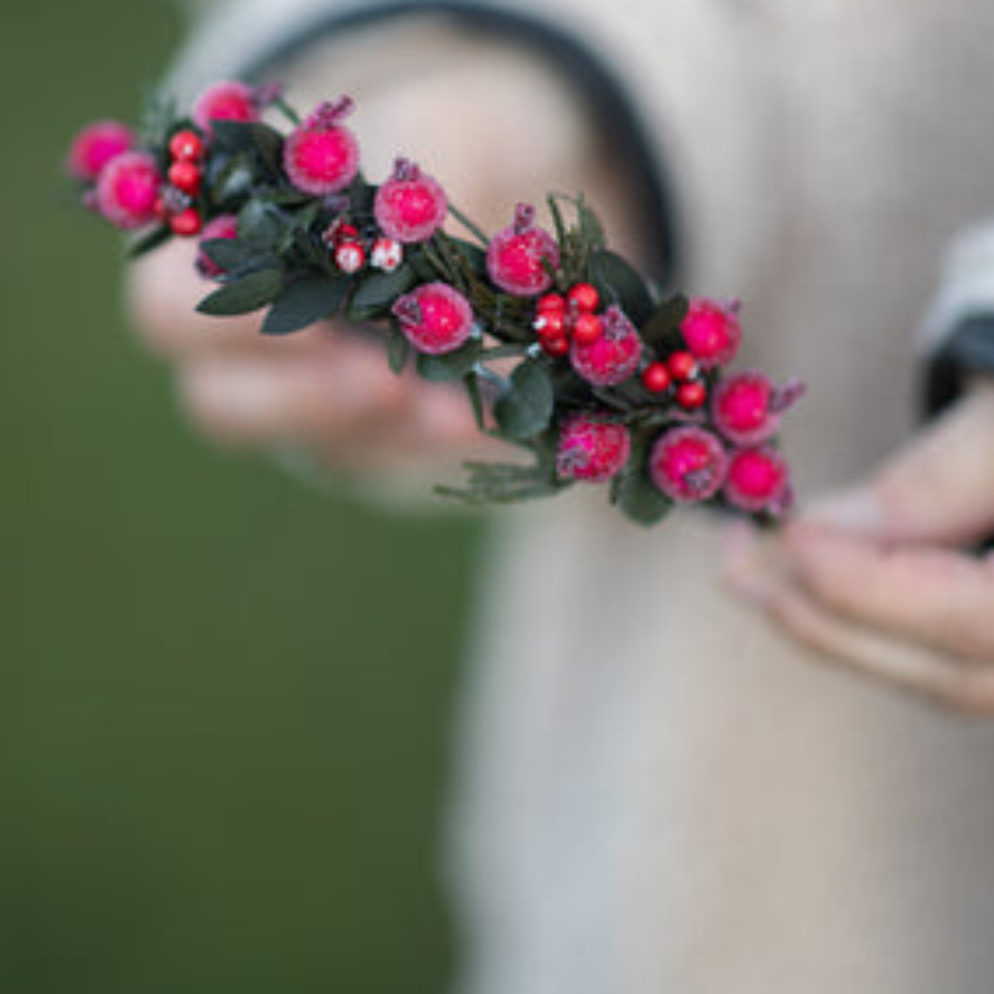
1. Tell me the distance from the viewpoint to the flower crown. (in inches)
15.1
